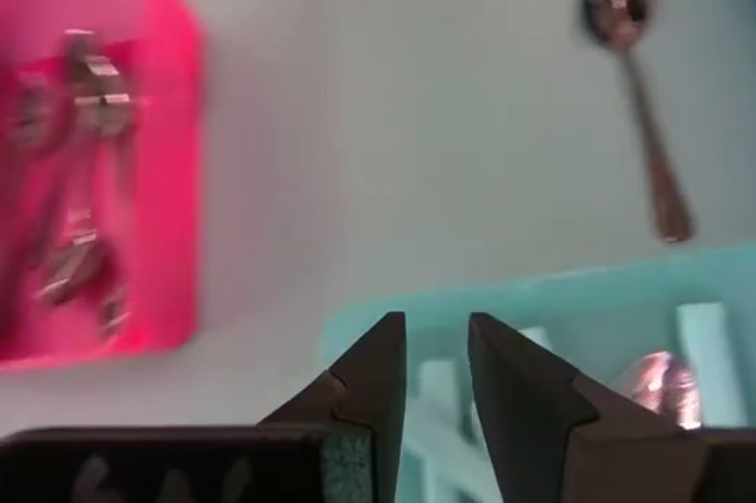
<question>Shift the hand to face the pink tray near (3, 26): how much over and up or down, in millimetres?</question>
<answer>left: 287 millimeters / up: 94 millimeters</answer>
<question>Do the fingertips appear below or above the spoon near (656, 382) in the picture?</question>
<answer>above</answer>
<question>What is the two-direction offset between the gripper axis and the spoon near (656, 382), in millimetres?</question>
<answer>right: 114 millimeters / down: 79 millimeters</answer>
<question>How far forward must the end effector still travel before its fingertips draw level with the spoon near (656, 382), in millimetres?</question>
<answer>89 millimeters</answer>
